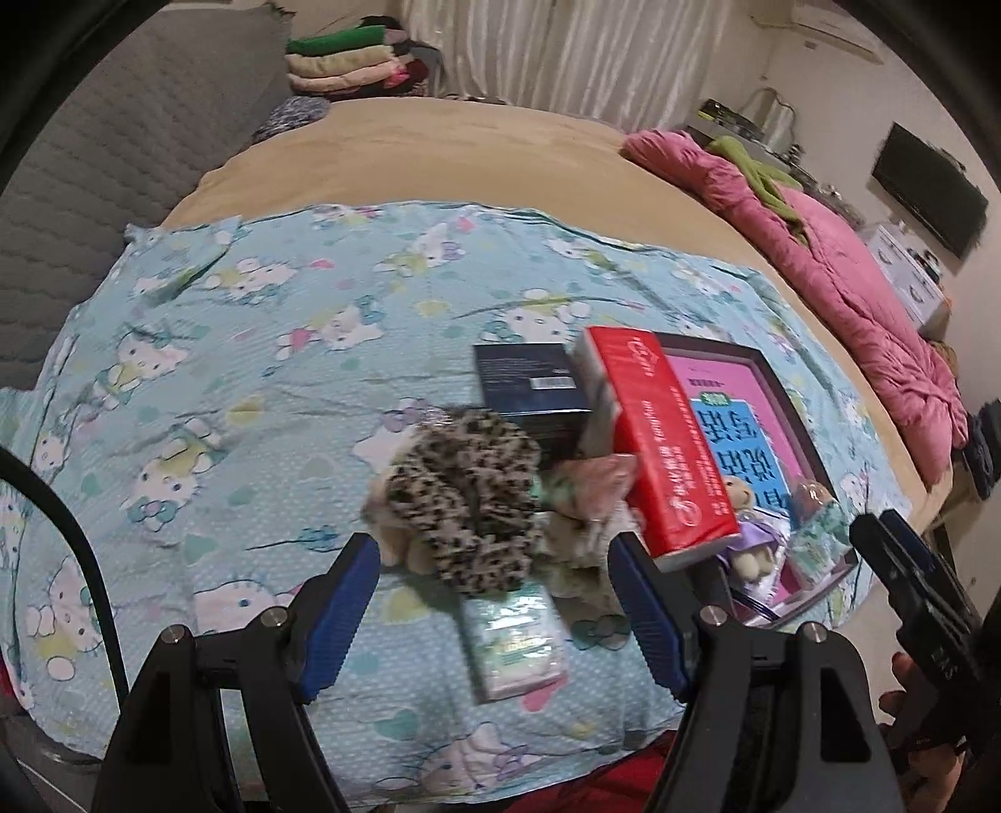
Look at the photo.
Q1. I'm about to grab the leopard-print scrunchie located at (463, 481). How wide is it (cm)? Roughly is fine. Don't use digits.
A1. Nine centimetres

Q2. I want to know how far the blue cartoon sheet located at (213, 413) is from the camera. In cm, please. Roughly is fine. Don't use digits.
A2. Twenty-seven centimetres

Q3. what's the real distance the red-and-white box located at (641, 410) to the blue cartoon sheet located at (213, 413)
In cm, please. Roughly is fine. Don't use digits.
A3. Thirty-four centimetres

